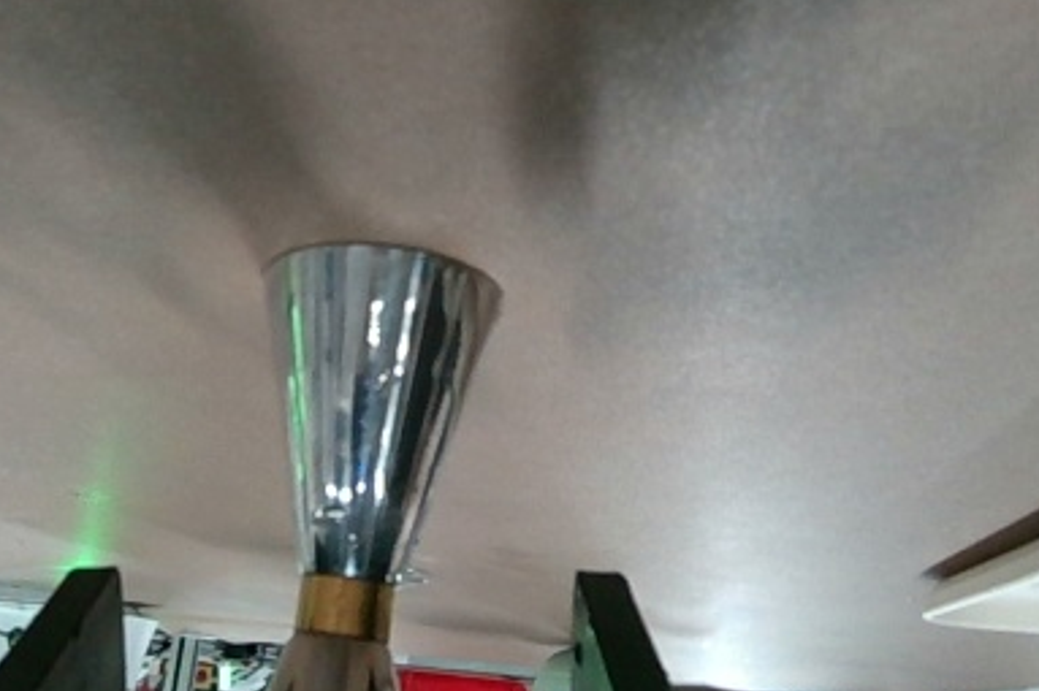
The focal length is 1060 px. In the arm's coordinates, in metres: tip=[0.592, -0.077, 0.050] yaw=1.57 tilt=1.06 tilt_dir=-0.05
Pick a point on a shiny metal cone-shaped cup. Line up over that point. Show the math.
Shiny metal cone-shaped cup: pixel (381, 326)
Going straight down, the gripper lands at: (376, 312)
Error right in the image: about 0.002 m
Error up in the image: about 0.024 m
Image right, in the arm's axes = (cos(yaw), sin(yaw)) = (cos(1.57), sin(1.57)) = (0.001, 1.000)
Image up, in the arm's axes = (-sin(yaw), cos(yaw)) = (-1.000, 0.001)
Move = error right * image right + error up * image up = 0.002 * (0.001, 1.000) + 0.024 * (-1.000, 0.001) = (-0.024, 0.002) m
Target = tip + move = (0.592, -0.077) + (-0.024, 0.002) = (0.568, -0.075) m
Distance to move = sqrt((-0.024)^2 + 0.002^2) = 0.024 m
Lined up before the move (within 0.02 m)? 0.024 >= 0.02, so no
